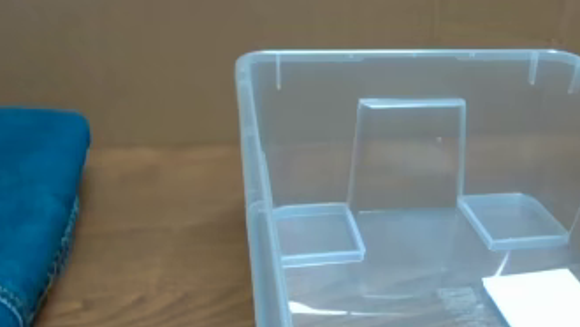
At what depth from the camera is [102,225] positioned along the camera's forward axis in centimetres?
47.5

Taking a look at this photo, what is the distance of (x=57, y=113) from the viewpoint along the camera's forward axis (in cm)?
50.9

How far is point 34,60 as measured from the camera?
573 mm

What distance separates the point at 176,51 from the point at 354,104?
21.9 centimetres

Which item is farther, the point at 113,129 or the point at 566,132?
the point at 113,129

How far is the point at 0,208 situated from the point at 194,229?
0.451ft

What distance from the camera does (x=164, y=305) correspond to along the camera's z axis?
1.258 ft

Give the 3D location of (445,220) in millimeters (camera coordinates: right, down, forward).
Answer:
(130, 48, 465)

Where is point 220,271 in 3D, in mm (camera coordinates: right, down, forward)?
(-49, 78, 414)

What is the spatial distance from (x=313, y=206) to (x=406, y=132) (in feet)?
0.32

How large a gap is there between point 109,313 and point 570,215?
358 millimetres

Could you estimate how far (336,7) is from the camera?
1.905 ft

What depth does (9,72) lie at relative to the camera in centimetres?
57.6

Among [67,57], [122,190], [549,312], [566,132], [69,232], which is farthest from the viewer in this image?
[67,57]

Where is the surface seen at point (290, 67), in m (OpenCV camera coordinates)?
(0.002, -0.070, 0.432)

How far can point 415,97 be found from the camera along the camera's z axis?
1.474 ft

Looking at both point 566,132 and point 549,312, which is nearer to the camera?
point 549,312

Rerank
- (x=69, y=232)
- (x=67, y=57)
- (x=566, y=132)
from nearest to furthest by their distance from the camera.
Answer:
(x=69, y=232) → (x=566, y=132) → (x=67, y=57)

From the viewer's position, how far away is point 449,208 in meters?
0.48

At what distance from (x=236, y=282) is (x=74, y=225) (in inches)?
6.11

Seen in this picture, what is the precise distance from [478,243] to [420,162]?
82mm

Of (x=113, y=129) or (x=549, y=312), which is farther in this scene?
(x=113, y=129)

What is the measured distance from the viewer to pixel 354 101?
0.45 meters
